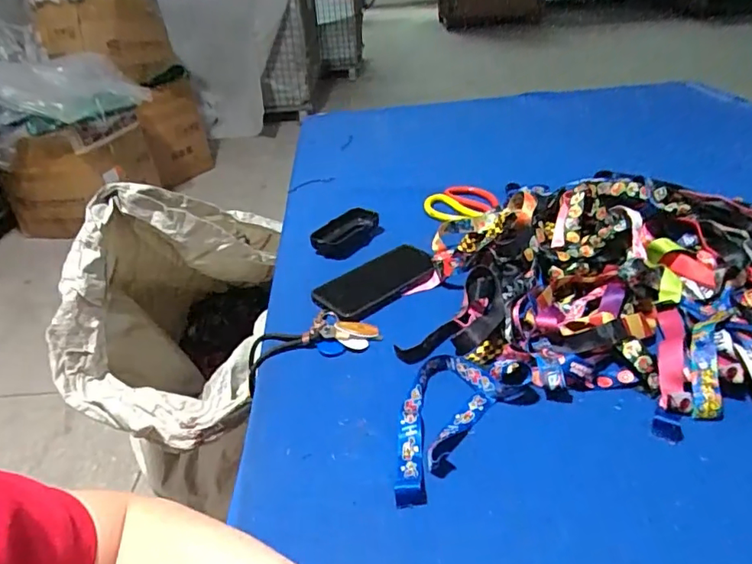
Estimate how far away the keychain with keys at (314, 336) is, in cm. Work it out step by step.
Edge pixels: (248, 382), (377, 327)
Physical span across the line of sight ≈ 15.1 cm
Span in pixels = √((377 - 248)² + (382 - 327)²) = 140 px
Focal length ≈ 520 px
Depth = focal length × physical span / span in pixels = 520 × 15.1 / 140 = 56.1 cm
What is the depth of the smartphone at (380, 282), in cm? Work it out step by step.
Edge pixels: (325, 310), (431, 256)
Physical span across the line of sight ≈ 14.7 cm
Span in pixels = √((431 - 325)² + (310 - 256)²) = 119 px
Depth = focal length × physical span / span in pixels = 520 × 14.7 / 119 = 64.2 cm
